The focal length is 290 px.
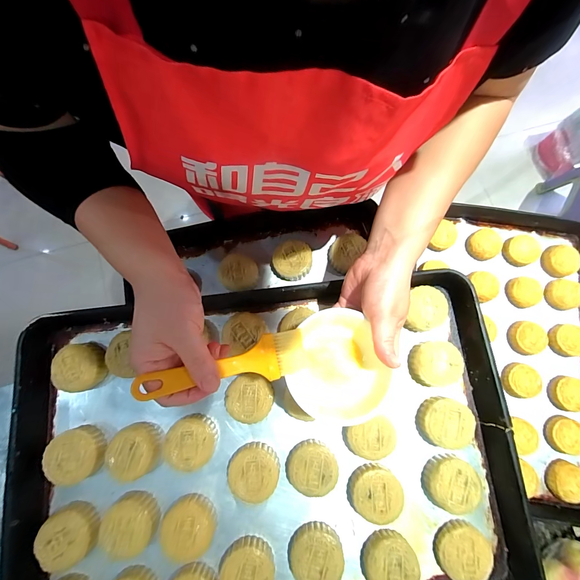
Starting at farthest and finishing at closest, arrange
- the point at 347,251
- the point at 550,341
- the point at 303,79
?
the point at 550,341 → the point at 347,251 → the point at 303,79

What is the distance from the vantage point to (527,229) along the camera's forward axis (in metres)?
0.659

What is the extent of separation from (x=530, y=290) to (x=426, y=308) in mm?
391

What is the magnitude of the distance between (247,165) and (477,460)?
0.461m

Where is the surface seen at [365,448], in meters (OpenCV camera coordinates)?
(0.094, 0.199, 0.365)

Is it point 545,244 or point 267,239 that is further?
point 545,244

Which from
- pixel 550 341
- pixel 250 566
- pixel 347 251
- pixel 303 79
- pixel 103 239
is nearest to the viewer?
pixel 303 79

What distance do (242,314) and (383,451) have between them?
0.821 feet

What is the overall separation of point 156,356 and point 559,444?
0.761 m

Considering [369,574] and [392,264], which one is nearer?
[392,264]

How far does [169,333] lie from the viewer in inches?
9.19

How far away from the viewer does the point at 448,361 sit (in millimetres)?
386

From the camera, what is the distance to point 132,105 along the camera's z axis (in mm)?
181

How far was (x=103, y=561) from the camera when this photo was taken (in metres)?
0.365

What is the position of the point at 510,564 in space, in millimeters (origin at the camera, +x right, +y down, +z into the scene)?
(271, 339, 358)

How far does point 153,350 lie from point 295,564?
316mm

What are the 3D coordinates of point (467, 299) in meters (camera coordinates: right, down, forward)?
(0.243, 0.013, 0.400)

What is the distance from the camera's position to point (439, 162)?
0.974ft

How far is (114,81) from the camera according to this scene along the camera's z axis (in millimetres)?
166

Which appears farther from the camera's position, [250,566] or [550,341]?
[550,341]

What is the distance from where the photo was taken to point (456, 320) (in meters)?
0.416

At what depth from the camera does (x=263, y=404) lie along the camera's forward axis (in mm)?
375

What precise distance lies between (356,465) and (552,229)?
2.253ft
